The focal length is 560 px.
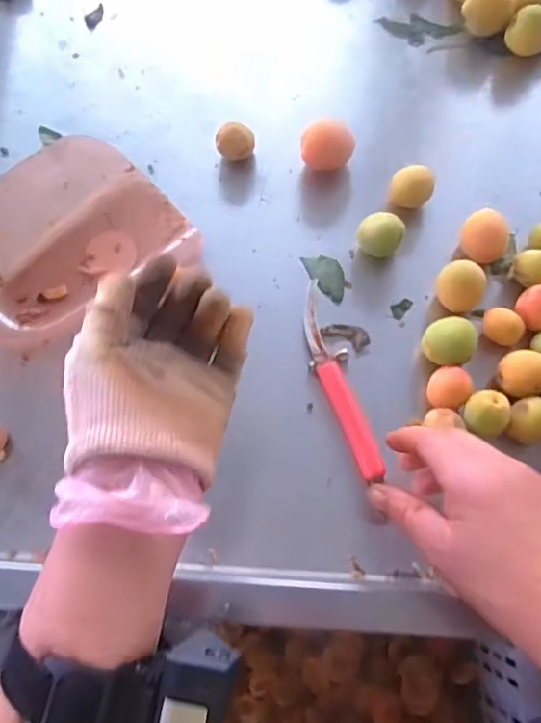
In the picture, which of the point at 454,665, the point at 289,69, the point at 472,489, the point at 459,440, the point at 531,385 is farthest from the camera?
the point at 454,665

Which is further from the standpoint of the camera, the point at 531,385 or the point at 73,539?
the point at 531,385

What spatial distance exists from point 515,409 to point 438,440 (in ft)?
0.41

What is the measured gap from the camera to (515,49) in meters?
0.55

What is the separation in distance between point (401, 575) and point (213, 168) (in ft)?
1.27

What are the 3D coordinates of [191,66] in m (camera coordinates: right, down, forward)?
(-0.081, -0.300, 0.570)

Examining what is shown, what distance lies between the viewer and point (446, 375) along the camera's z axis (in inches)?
16.88

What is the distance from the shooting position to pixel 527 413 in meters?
0.41

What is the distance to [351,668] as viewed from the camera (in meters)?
0.65

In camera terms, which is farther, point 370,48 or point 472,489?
point 370,48

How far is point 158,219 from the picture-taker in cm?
49.8

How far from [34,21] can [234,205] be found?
1.038 feet

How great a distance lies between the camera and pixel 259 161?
53.3 cm

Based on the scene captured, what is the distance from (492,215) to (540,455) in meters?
0.20

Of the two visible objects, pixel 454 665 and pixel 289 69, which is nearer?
pixel 289 69

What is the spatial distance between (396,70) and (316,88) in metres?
0.08

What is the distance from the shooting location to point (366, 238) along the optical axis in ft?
1.53

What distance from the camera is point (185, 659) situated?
0.25m

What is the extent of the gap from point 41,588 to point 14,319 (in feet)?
0.90

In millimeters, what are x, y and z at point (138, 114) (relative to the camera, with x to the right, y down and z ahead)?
(-129, -241, 545)

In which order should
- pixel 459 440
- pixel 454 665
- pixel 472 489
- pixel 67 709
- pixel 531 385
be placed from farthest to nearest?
pixel 454 665
pixel 531 385
pixel 459 440
pixel 472 489
pixel 67 709

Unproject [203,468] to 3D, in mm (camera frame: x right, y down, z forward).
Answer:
(-33, 53, 277)

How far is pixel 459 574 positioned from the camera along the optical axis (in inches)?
11.29
